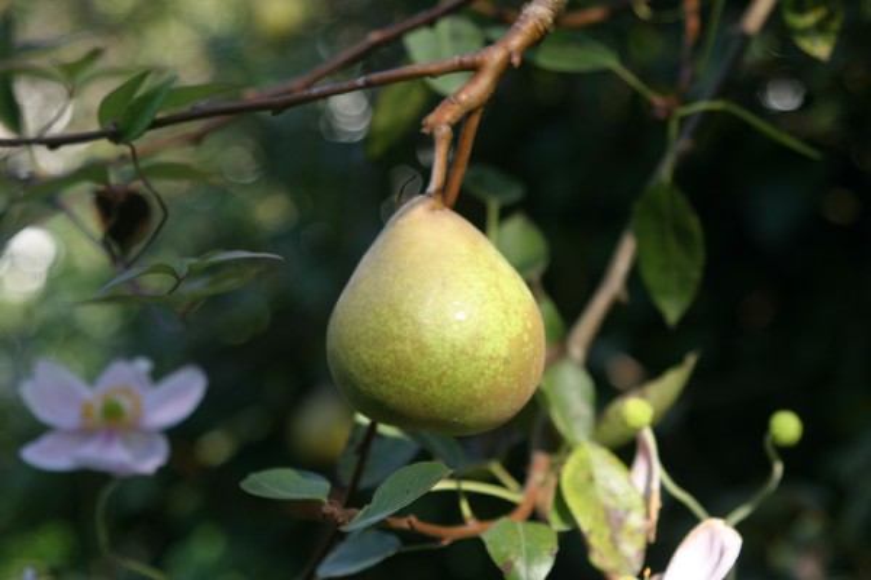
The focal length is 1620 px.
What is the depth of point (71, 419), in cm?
67.9
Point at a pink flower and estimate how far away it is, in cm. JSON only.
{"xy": [108, 416], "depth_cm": 65.9}
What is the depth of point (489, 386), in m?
0.479
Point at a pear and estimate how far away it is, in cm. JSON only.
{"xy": [434, 326], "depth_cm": 47.4}
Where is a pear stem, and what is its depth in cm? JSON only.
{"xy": [462, 157], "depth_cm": 48.0}
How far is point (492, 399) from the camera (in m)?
0.481
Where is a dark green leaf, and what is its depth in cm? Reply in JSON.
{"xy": [669, 250], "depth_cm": 63.8}
